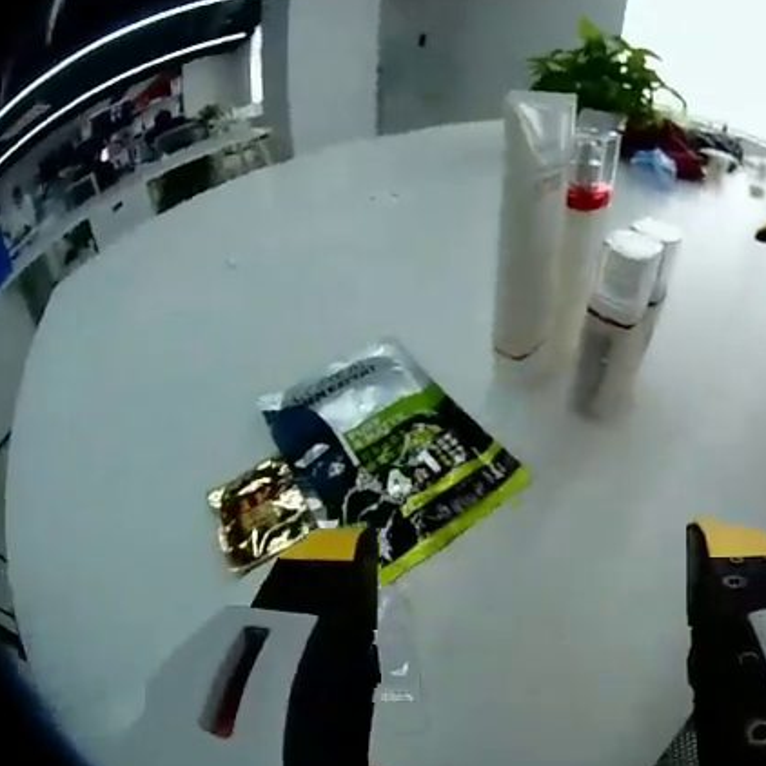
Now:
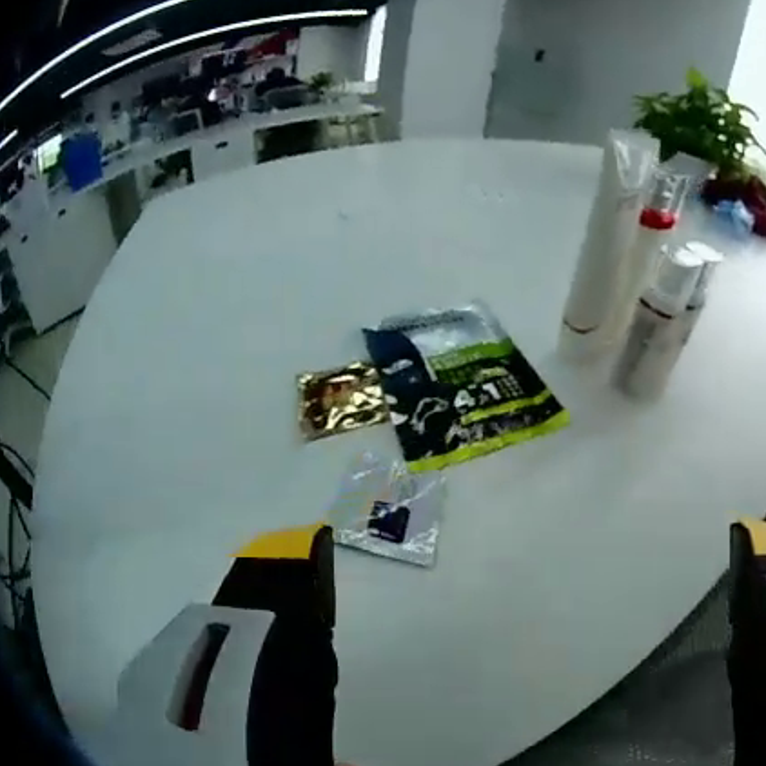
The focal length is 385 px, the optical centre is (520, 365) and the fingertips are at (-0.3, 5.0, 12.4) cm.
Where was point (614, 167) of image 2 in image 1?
[523, 141]
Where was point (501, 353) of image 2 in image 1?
[429, 404]
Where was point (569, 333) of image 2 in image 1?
[504, 362]
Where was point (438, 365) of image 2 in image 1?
[358, 442]
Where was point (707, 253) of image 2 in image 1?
[656, 229]
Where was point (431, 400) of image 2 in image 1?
[359, 492]
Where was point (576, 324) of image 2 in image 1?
[511, 350]
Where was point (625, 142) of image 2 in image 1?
[533, 106]
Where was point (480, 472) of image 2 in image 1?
[442, 576]
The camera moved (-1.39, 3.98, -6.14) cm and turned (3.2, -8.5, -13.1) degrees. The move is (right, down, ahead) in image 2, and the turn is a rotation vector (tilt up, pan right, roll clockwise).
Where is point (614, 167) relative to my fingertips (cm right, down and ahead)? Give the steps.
Same point in image 1: (523, 141)
Lens distortion: too large to triangulate
Estimated depth: about 21.4 cm
Right of the camera: about 5.9 cm
Down from the camera: about -12.4 cm
From the fingertips = (right, down, depth) - fingertips = (5.9, -12.4, 21.4) - (-0.3, 5.0, 12.4) = (6.2, -17.4, 9.0) cm
Is that point where the fingertips would close? no
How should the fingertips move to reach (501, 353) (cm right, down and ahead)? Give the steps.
Same point in image 1: (429, 404)
Lens distortion: small
Without the rotation = (429, 404) rotated by (-3.2, 8.5, 13.1) degrees = (478, 410)
Parallax in y = 410 - 353 = 57 px
Pixels from centre = 410 - 365 = 45 px
Depth = (focal length * move down - pixels from centre * move ahead) / parallax = (385 * 3.98 - 45 * (-6.14)) / 57 = (1532.3 - (-276.3)) / 57 = 1808.6 / 57 = 31.7 cm
Right of the camera = (x - centre x) * depth / focal length = (501 - 520) * 31.7 / 385 = -1.6 cm
Down from the camera = (y - centre y) * depth / focal length = (353 - 365) * 31.7 / 385 = -1.0 cm
From the fingertips = (right, down, depth) - fingertips = (-1.6, -1.0, 31.7) - (-0.3, 5.0, 12.4) = (-1.3, -6.0, 19.3) cm
Is that point where the fingertips would close? no
